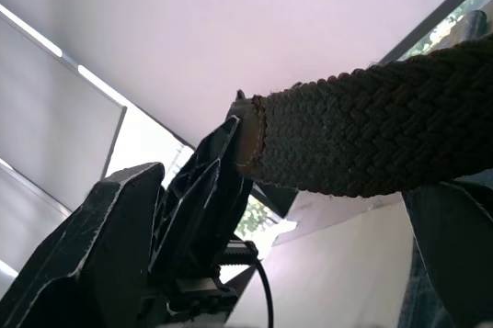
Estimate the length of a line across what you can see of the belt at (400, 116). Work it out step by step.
Real size ≈ 2.4 cm
Edges: (387, 63), (418, 185)
Apparent size = √((418 − 387)² + (185 − 63)²) = 126 px
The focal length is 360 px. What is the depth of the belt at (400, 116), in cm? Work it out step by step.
Distance from the camera = focal length × real size ÷ apparent size = 360 × 2.4 ÷ 126 = 6.9 cm
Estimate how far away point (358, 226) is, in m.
0.467
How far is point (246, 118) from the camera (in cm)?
12.2
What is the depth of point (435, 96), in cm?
6.5
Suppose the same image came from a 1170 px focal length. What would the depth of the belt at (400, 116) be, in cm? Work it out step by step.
Distance from the camera = focal length × real size ÷ apparent size = 1170 × 2.4 ÷ 126 = 22.3 cm
